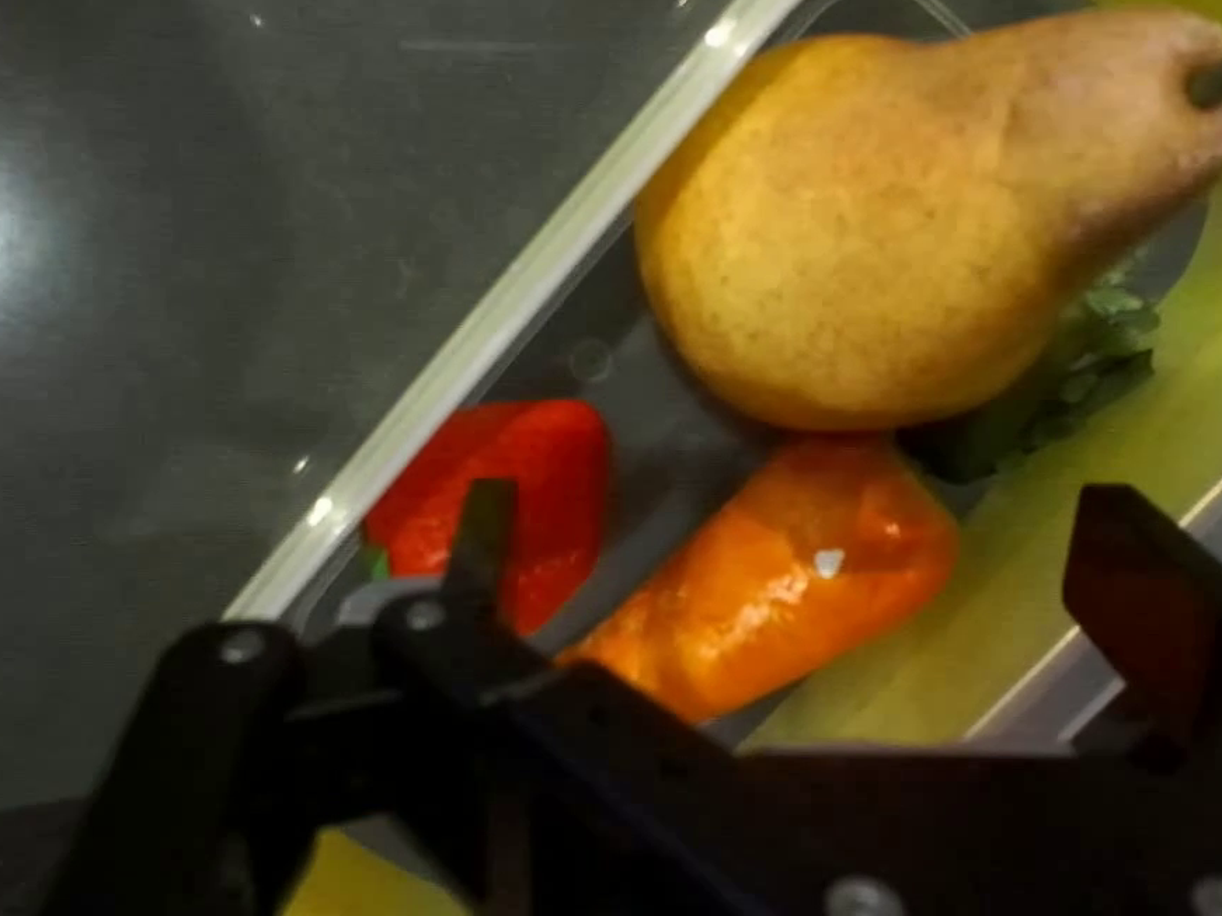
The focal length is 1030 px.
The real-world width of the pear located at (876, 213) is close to 5.4 cm.
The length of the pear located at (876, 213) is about 8.2 cm.
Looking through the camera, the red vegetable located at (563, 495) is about 20.0 cm away.
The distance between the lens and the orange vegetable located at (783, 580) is 18.5 cm.
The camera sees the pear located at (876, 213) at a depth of 14.0 cm.
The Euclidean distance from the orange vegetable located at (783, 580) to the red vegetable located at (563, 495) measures 4.5 cm.
